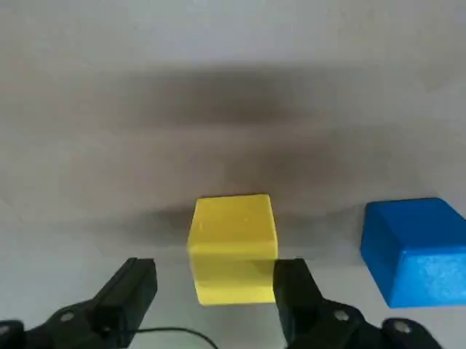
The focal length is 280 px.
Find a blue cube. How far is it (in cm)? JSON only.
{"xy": [415, 248], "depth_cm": 15.1}
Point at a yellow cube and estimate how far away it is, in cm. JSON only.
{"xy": [233, 243], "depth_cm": 14.7}
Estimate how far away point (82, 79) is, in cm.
15.7
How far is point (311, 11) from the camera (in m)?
0.140
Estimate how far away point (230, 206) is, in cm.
17.7
